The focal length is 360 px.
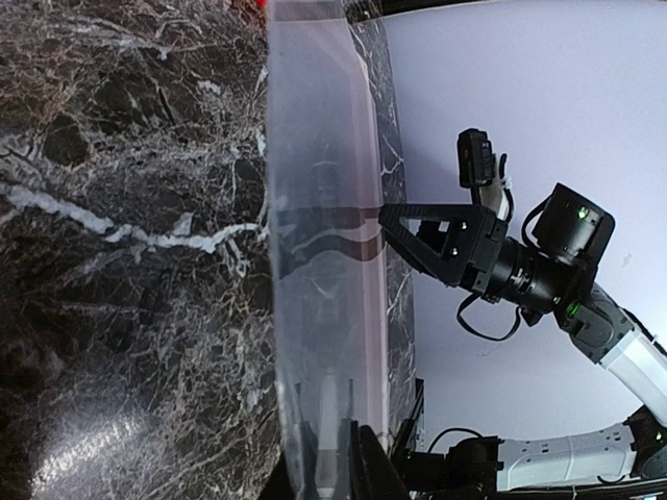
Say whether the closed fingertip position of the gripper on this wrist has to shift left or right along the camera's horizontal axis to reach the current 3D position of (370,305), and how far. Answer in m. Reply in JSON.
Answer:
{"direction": "right", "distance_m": 0.041}

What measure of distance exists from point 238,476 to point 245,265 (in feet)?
0.361

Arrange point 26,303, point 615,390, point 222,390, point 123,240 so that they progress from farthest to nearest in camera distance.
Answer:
point 615,390 > point 222,390 > point 123,240 > point 26,303

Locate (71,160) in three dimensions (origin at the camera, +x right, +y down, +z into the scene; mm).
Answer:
(-80, -28, 91)

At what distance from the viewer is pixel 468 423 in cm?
62.4

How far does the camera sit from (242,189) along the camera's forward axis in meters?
0.174

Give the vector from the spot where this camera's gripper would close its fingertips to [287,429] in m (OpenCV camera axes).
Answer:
(-0.025, 0.055, 0.107)

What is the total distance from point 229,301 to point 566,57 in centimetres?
66.3

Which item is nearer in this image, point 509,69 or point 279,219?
point 279,219

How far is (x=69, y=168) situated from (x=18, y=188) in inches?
0.75

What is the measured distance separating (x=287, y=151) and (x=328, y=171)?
62 millimetres

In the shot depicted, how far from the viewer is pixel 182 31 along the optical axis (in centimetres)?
13.1

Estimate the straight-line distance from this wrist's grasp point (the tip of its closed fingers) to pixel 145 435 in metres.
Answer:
0.073

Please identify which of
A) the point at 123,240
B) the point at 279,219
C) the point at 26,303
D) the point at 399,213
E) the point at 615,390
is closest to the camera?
the point at 26,303

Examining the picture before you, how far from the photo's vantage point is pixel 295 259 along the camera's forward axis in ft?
0.718

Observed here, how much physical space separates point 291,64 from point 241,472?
9.85 inches

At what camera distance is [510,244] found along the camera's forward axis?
0.955 feet

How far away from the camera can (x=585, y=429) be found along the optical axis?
20.55 inches

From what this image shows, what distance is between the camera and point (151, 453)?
0.110 m

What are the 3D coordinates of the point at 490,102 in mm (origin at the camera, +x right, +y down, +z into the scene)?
(286, -256, 535)

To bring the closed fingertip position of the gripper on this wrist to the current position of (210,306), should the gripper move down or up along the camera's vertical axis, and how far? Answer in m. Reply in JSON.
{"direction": "up", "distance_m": 0.030}

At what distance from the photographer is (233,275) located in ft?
0.546

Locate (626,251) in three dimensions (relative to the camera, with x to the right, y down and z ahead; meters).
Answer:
(0.523, 0.001, 0.464)

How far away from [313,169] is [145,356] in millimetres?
172

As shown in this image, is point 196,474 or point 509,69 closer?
point 196,474

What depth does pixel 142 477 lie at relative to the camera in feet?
0.341

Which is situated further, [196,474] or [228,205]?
[228,205]
